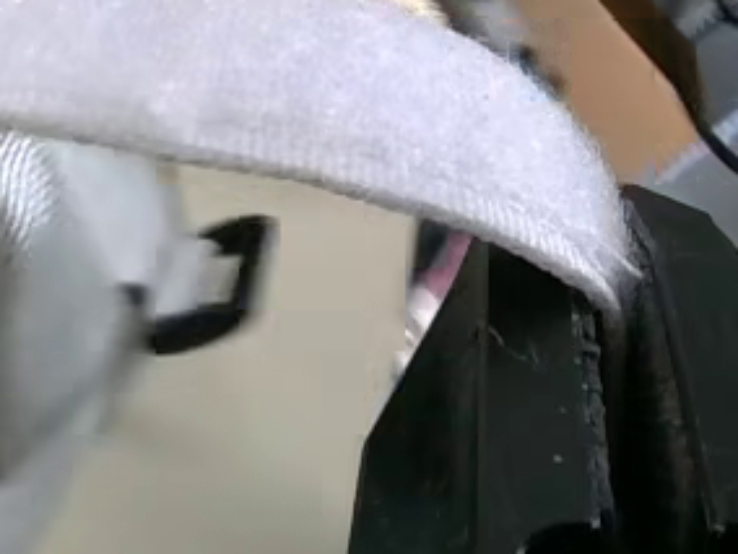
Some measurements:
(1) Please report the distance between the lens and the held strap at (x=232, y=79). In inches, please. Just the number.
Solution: 2.5
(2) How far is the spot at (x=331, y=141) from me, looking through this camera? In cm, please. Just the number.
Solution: 6.3
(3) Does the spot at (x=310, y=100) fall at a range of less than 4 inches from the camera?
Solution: yes
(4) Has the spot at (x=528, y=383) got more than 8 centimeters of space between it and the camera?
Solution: no
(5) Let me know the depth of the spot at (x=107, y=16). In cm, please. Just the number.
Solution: 6.9
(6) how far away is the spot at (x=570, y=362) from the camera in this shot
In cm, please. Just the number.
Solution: 6.5
